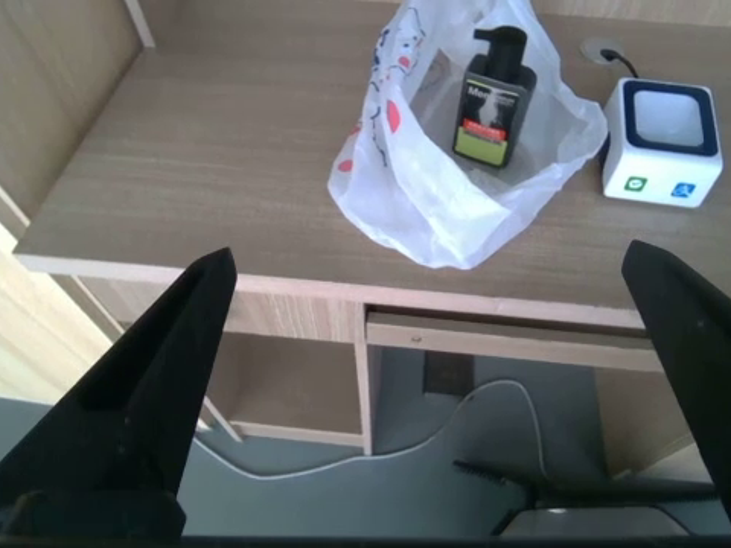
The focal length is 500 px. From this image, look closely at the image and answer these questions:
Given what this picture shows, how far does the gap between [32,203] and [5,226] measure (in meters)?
0.033

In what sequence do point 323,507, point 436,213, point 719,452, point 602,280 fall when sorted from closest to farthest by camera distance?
point 719,452 → point 436,213 → point 602,280 → point 323,507

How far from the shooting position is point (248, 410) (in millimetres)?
959

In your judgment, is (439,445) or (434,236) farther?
(439,445)

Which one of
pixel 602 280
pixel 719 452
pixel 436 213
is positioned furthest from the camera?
pixel 602 280

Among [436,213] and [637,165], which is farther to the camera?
[637,165]

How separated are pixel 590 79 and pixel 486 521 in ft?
2.540

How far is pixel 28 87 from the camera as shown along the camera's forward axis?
48.6 cm

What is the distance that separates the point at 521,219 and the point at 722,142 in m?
0.295

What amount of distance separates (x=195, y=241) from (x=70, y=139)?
21.4 centimetres

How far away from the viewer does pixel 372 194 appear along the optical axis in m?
0.431

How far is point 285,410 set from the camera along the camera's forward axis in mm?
960

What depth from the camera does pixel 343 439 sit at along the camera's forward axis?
973 millimetres

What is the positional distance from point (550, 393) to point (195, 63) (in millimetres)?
917

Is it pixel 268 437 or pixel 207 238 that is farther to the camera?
pixel 268 437

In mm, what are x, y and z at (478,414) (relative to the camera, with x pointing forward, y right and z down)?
(1059, 237, 297)

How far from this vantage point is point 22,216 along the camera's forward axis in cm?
50.3

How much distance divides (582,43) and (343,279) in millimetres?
467

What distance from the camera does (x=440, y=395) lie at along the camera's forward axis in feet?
3.566

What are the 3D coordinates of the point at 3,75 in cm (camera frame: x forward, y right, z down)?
(46.0, -32.1, -17.6)

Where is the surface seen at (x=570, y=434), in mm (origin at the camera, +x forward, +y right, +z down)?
(1030, 421, 331)

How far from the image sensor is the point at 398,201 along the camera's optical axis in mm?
428

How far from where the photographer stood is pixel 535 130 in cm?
51.3
